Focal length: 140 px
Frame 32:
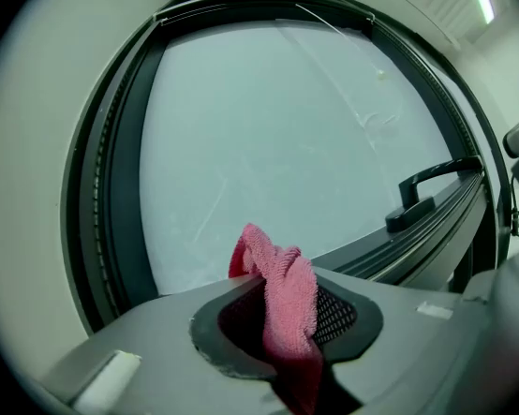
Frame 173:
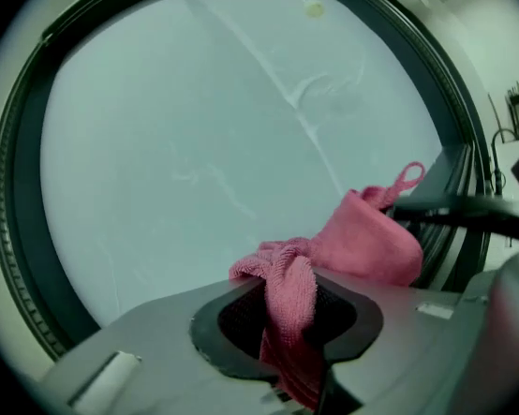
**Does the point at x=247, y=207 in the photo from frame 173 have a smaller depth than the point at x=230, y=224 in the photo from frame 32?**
Yes.

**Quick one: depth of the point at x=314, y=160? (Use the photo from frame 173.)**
Around 12.9 centimetres.

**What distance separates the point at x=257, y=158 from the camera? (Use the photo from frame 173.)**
Around 12.3 centimetres.

